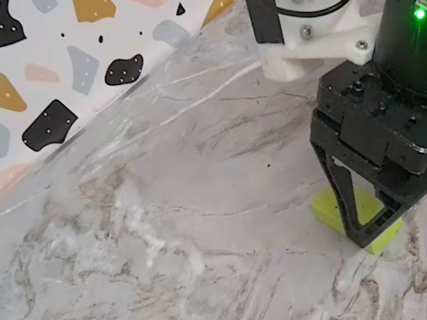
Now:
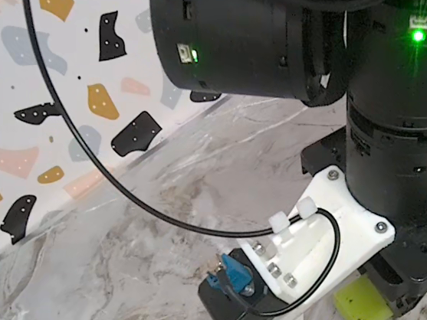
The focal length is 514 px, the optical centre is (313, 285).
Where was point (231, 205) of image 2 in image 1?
[157, 192]
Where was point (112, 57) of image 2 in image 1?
[10, 42]
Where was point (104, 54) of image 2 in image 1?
[0, 40]
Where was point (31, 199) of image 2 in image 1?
out of view
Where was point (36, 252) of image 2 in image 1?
out of view
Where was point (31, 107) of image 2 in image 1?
out of view
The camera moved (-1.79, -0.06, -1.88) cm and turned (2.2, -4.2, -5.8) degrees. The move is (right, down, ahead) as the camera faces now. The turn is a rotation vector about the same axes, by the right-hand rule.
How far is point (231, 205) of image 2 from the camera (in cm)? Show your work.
Match in image 1: (157, 192)
Lens distortion: small, but non-square pixels can throw off triangulation
Estimated depth ≈ 46.5 cm
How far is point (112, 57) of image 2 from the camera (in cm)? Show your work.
Match in image 1: (10, 42)
Lens distortion: small, but non-square pixels can throw off triangulation
Estimated depth ≈ 51.1 cm
